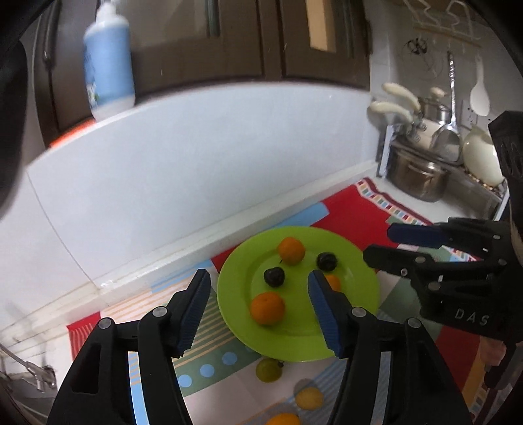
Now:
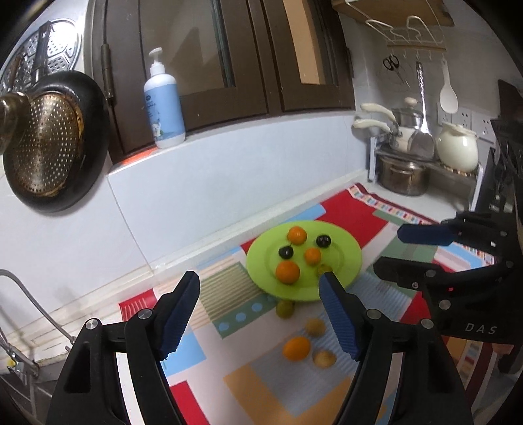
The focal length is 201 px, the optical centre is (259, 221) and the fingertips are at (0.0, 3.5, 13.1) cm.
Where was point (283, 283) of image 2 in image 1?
[265, 327]
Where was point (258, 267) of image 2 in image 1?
[232, 295]
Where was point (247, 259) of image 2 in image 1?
[219, 281]
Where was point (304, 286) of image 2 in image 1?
[296, 334]
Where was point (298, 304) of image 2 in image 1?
[288, 365]
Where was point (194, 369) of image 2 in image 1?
out of view
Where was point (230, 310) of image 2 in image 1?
[194, 358]
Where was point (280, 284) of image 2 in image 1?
[263, 329]
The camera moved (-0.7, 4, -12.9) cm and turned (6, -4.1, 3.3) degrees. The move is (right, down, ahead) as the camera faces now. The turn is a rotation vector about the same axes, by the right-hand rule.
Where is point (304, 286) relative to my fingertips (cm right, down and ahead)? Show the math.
Match in image 1: (296, 334)
Lens distortion: too large to triangulate
Depth by eye ≈ 31.7 cm
Right of the camera ≈ 7.5 cm
Down from the camera ≈ 10.8 cm
From the fingertips = (right, down, depth) − fingertips = (7.5, 10.8, 31.7) − (0.0, 3.5, 13.1) = (7.5, 7.3, 18.6) cm
Between the fingers? no
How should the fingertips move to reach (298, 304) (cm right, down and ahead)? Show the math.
Match in image 1: (288, 365)
Lens distortion: too large to triangulate
Depth by eye ≈ 29.5 cm
Right of the camera ≈ 6.3 cm
Down from the camera ≈ 13.1 cm
From the fingertips = (right, down, depth) − fingertips = (6.3, 13.1, 29.5) − (0.0, 3.5, 13.1) = (6.3, 9.6, 16.4) cm
Between the fingers? no
